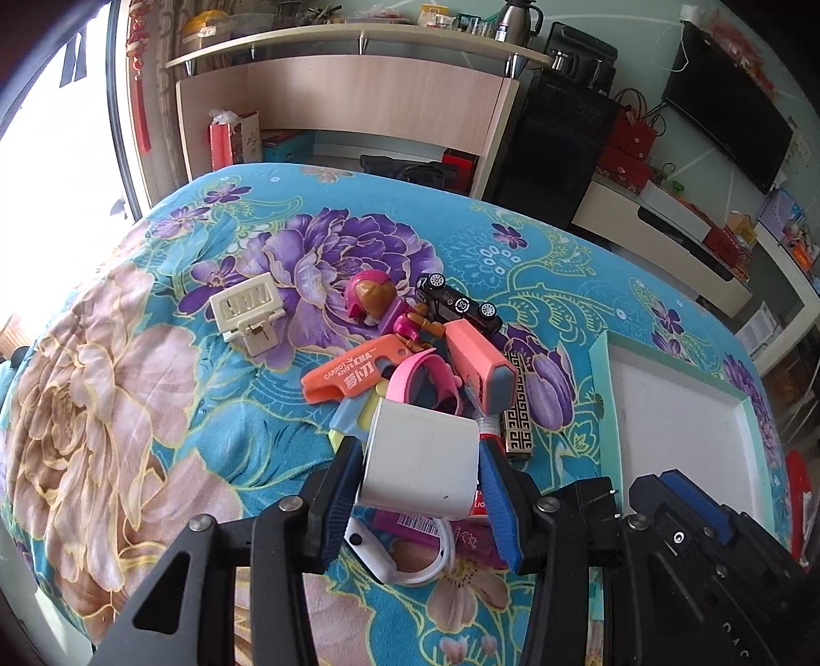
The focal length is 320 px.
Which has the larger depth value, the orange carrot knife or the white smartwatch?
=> That would be the orange carrot knife.
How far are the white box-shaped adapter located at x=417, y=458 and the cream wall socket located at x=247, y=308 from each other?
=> Best guess: 16.4 centimetres.
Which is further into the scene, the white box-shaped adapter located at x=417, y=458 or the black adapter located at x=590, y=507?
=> Probably the black adapter.
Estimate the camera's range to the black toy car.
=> Somewhere near 22.4 centimetres.
